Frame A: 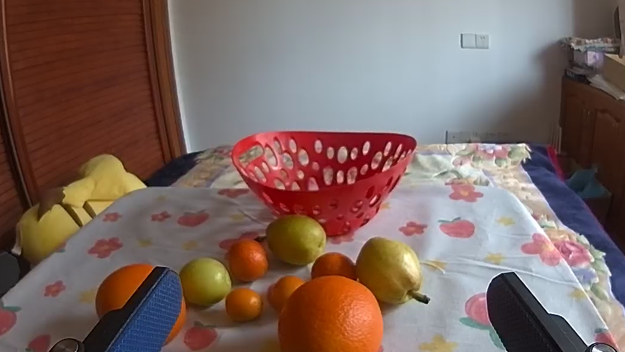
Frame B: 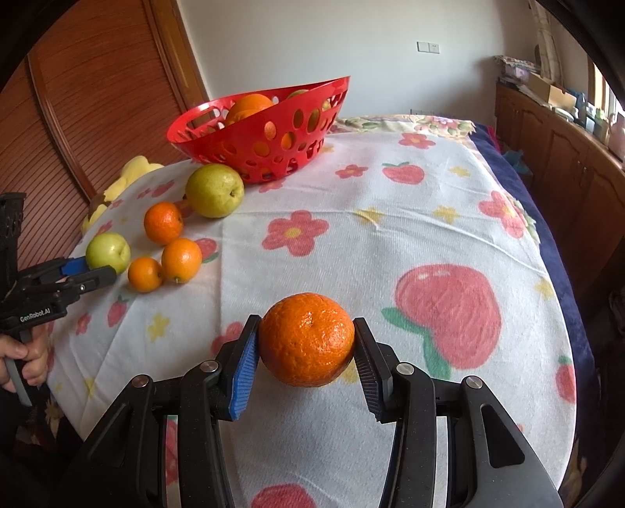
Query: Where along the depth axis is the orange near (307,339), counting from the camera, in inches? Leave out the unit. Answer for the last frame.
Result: 3.7
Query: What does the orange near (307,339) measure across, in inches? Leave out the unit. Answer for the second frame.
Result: 1.7
